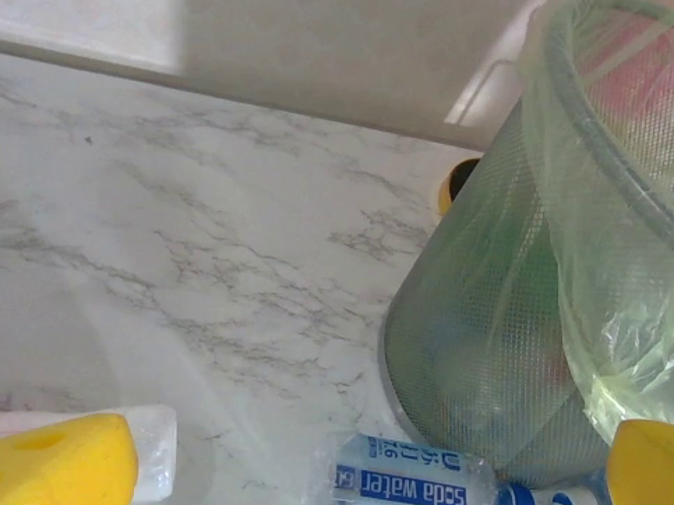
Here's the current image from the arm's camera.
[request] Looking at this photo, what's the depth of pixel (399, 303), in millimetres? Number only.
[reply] 440
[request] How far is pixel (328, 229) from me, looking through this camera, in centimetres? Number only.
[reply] 52.7
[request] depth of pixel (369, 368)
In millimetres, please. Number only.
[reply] 452
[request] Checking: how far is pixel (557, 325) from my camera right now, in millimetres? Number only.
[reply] 279
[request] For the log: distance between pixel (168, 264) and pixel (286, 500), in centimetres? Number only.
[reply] 20.6
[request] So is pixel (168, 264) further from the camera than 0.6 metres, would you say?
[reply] No
